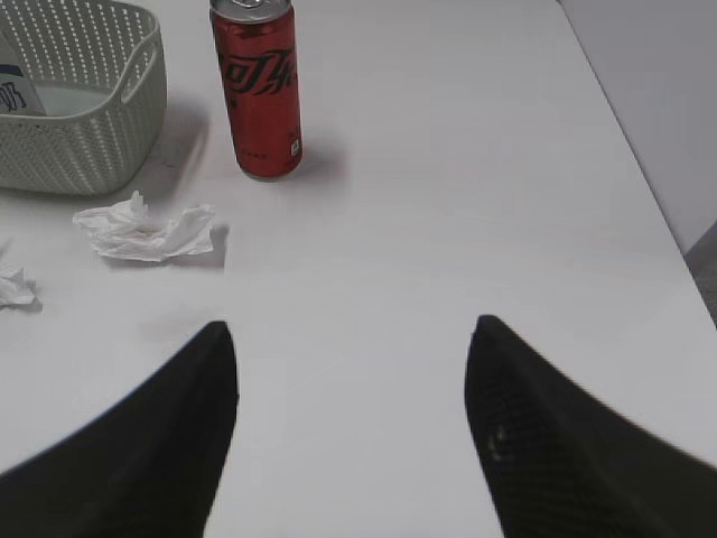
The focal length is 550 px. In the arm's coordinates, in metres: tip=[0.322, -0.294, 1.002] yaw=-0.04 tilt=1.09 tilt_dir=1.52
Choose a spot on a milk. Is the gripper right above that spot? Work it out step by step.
Milk: pixel (14, 89)
Going straight down, the gripper lands: below the picture
Gap right in the picture ≈ -0.261 m
Gap up in the picture ≈ 0.322 m
Picture right, in the arm's axes = (cos(yaw), sin(yaw)) = (cos(-0.04), sin(-0.04)) = (0.999, -0.040)
Picture up, in the arm's axes = (-sin(yaw), cos(yaw)) = (0.040, 0.999)
Move = gap right × picture right + gap up × picture up = -0.261 × (0.999, -0.040) + 0.322 × (0.040, 0.999) = (-0.248, 0.332) m
New position = tip + move = (0.322, -0.294) + (-0.248, 0.332) = (0.074, 0.038) m
Distance to move = √((-0.248)² + 0.332²) = 0.414 m
Lined up (within 0.02 m)? 0.414 ≥ 0.02, so no
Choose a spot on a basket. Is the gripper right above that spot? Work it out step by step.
Basket: pixel (78, 135)
Going straight down, the gripper lands: below the picture
Gap right in the picture ≈ -0.183 m
Gap up in the picture ≈ 0.249 m
Picture right, in the arm's axes = (cos(yaw), sin(yaw)) = (cos(-0.04), sin(-0.04)) = (0.999, -0.040)
Picture up, in the arm's axes = (-sin(yaw), cos(yaw)) = (0.040, 0.999)
Move = gap right × picture right + gap up × picture up = -0.183 × (0.999, -0.040) + 0.249 × (0.040, 0.999) = (-0.173, 0.256) m
New position = tip + move = (0.322, -0.294) + (-0.173, 0.256) = (0.149, -0.038) m
Distance to move = √((-0.173)² + 0.256²) = 0.309 m
Lined up (within 0.02 m)? 0.309 ≥ 0.02, so no
